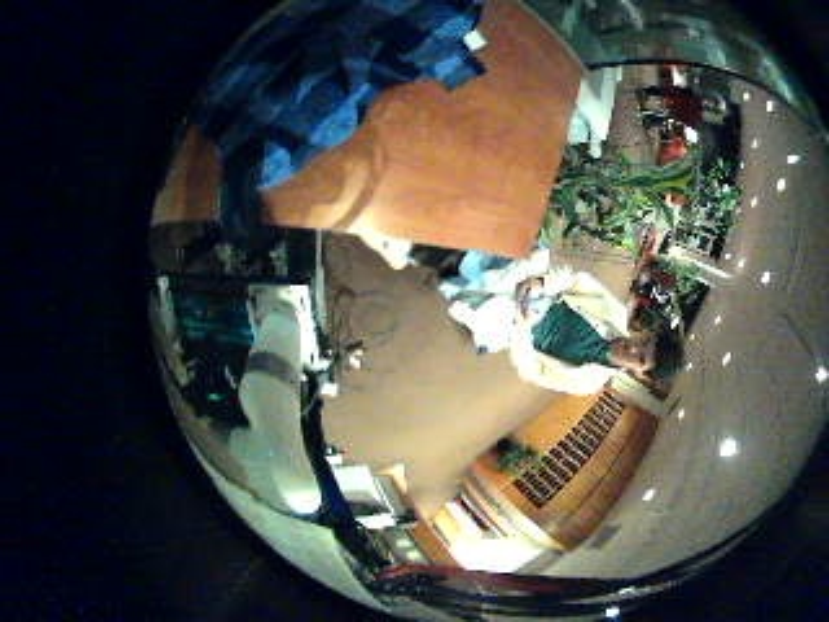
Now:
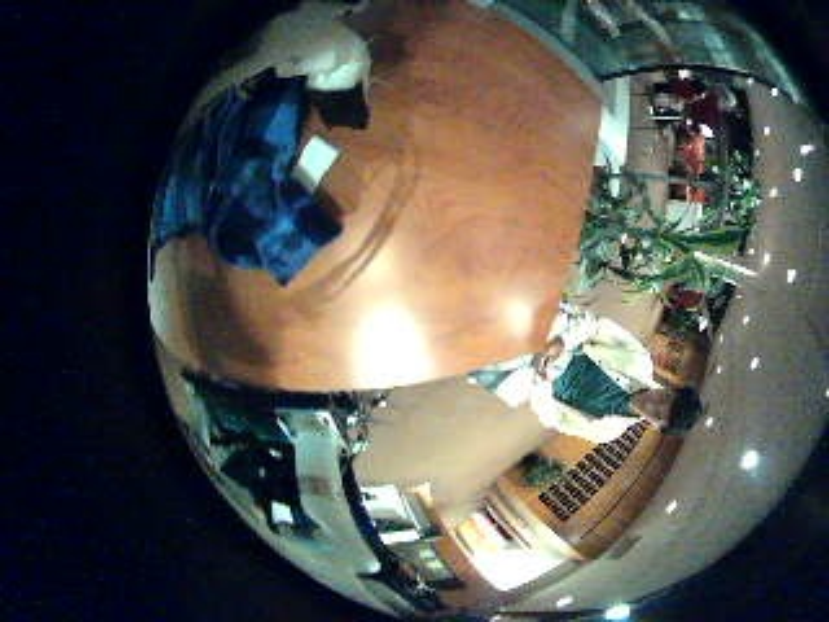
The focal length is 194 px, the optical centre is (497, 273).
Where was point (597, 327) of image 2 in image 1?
[575, 280]
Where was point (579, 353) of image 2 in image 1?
[558, 301]
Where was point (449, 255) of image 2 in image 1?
[463, 129]
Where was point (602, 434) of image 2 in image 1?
[581, 382]
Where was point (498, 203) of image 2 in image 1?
[501, 108]
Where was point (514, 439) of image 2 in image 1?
[489, 417]
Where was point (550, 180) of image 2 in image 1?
[538, 107]
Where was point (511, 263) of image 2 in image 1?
[506, 154]
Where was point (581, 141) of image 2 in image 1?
[563, 91]
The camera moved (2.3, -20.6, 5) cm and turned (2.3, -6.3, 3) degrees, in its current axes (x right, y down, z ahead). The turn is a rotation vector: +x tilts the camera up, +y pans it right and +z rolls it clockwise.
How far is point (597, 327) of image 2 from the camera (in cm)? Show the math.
Same point in image 1: (575, 280)
Lens distortion: too large to triangulate
Depth ≈ 82.6 cm
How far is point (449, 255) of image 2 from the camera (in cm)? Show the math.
Same point in image 1: (463, 129)
Lens distortion: too large to triangulate
Depth ≈ 24.4 cm
